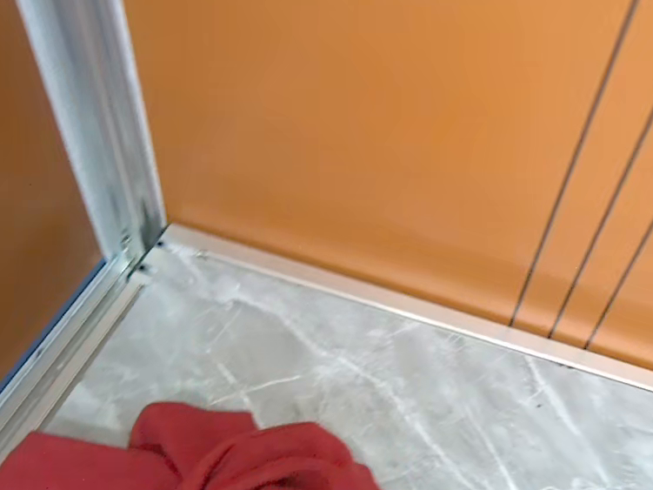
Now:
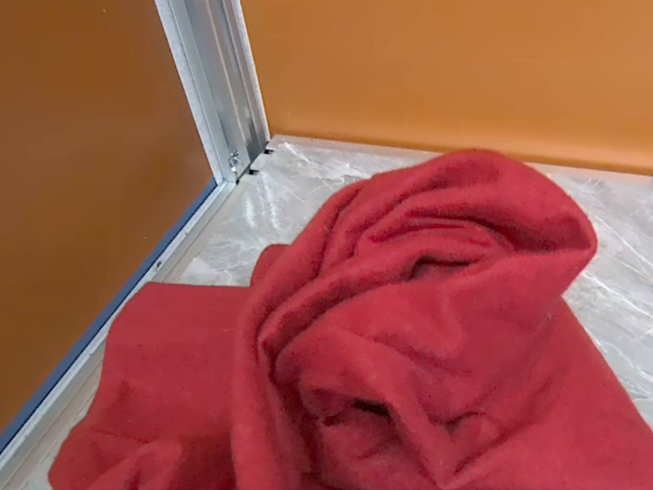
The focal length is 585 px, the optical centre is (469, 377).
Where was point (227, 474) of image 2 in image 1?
out of view
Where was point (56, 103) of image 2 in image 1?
out of view
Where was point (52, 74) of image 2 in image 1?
out of view
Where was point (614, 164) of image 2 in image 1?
[478, 309]
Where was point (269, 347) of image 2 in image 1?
out of view
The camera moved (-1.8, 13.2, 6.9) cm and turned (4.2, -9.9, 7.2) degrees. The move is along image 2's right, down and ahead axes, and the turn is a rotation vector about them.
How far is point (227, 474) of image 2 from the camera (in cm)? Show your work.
In image 1: out of view, so can't triangulate
Depth ≈ 20.0 cm
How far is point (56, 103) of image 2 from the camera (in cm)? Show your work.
In image 1: out of view, so can't triangulate
Depth ≈ 33.1 cm
